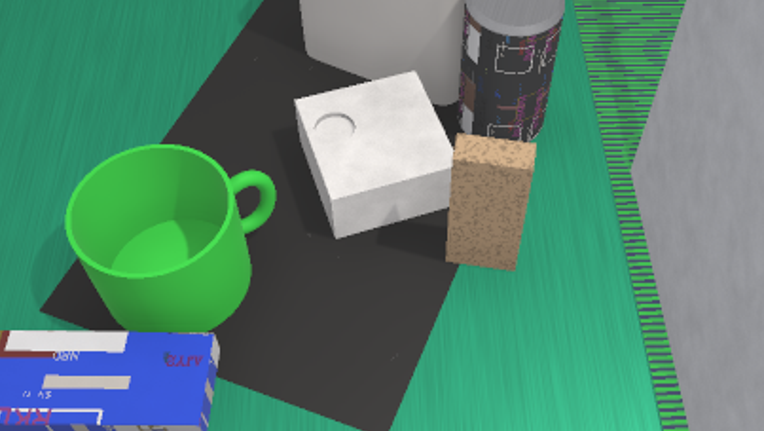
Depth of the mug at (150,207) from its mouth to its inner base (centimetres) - 8 centimetres
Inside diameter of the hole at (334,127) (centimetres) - 3 centimetres
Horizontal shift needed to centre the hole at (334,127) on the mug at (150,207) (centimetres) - 14 centimetres
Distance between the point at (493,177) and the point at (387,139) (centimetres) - 11 centimetres
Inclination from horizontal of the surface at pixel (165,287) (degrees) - 90 degrees
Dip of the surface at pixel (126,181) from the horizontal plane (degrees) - 90 degrees
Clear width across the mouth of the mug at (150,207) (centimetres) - 9 centimetres
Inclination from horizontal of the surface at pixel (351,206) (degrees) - 90 degrees
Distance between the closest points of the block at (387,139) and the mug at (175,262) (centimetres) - 3 centimetres
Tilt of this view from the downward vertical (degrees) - 35 degrees
